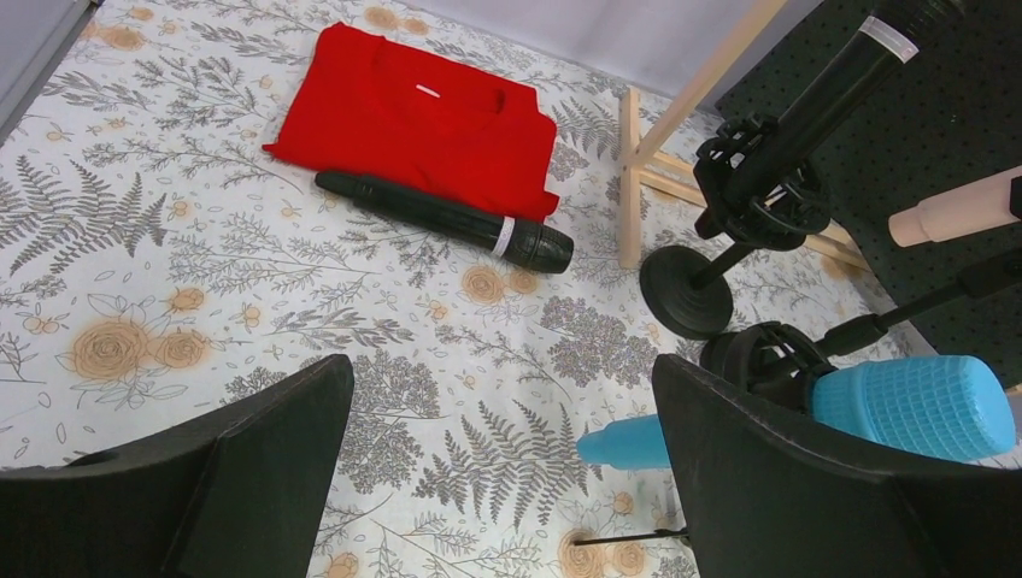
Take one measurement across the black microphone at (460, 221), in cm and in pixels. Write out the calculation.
True size ≈ 23.2 cm
Edge pixels: (317, 174), (570, 258)
Size in the image = √((570 − 317)² + (258 − 174)²) = 267 px
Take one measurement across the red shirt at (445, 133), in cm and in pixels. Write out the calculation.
True size ≈ 24.6 cm
Edge pixels: (300, 88), (547, 166)
Size in the image = √((547 − 300)² + (166 − 88)²) = 259 px
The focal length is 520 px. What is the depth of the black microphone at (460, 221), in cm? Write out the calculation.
Distance = focal length × true size / size in the image = 520 × 23.2 / 267 = 45.2 cm
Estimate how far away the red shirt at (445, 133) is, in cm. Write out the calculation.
Distance = focal length × true size / size in the image = 520 × 24.6 / 259 = 49.4 cm
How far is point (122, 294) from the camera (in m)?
0.362
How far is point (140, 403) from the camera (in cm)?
33.5
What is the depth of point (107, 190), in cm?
39.2
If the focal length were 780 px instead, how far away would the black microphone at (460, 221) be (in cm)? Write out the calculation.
Distance = focal length × true size / size in the image = 780 × 23.2 / 267 = 67.8 cm
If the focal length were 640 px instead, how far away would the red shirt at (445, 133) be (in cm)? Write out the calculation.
Distance = focal length × true size / size in the image = 640 × 24.6 / 259 = 60.8 cm
